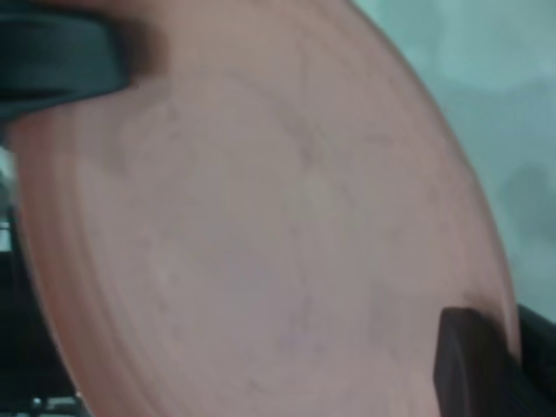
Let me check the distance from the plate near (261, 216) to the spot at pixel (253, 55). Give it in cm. Close to 4.9 cm.
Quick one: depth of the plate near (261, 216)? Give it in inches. Approximately 6.7 in.
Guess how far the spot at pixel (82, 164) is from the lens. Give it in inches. I'd estimate 8.5 in.
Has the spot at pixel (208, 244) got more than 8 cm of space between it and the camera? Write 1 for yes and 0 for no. 1
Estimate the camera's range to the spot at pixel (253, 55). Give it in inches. Depth: 6.1 in.
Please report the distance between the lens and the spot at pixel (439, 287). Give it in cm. I'd estimate 13.0 cm.
